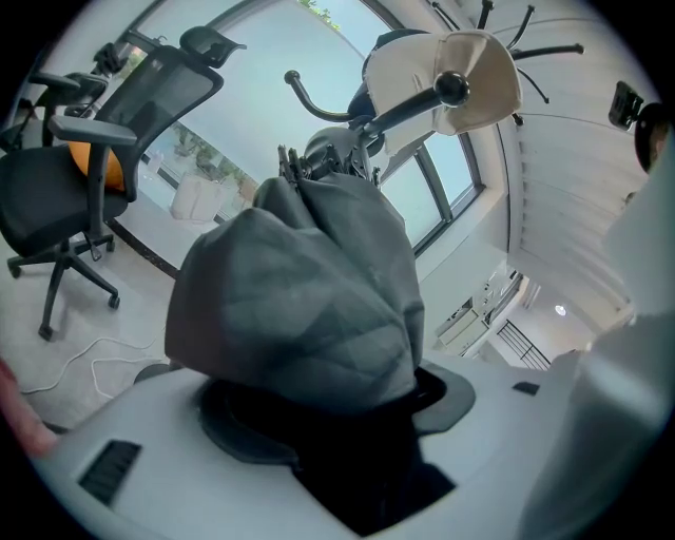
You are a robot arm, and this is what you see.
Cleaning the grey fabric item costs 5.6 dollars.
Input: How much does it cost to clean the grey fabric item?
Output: Cleaning it costs 5.6 dollars.
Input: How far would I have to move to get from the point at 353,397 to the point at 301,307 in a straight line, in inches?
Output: 2.1 inches
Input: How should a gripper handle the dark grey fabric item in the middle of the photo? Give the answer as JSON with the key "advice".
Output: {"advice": "Grip it gently but firmly by the gathered fabric and move it slowly, since it is soft and can shift."}
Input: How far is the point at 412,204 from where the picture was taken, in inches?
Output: 51.0 inches
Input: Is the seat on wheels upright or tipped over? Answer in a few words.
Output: It is upright.
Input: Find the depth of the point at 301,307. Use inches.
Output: 2.8 inches
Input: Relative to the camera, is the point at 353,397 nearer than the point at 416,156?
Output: Yes
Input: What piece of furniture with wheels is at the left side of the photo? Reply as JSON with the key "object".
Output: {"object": "office chair"}
